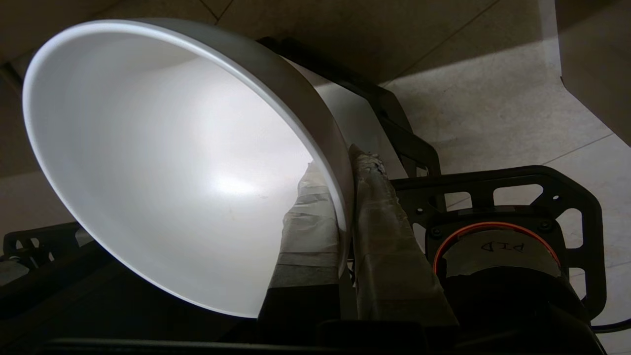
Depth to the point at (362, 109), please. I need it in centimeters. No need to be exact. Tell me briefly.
Depth: 44 cm.
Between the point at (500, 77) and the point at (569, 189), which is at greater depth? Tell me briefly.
Probably the point at (500, 77).
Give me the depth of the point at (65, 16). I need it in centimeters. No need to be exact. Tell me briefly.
Approximately 64 cm.
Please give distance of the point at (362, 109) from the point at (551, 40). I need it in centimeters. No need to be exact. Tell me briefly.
Straight line: 37 cm.
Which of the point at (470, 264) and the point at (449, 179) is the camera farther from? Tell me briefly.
The point at (449, 179) lies farther out.
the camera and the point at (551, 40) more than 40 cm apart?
Yes
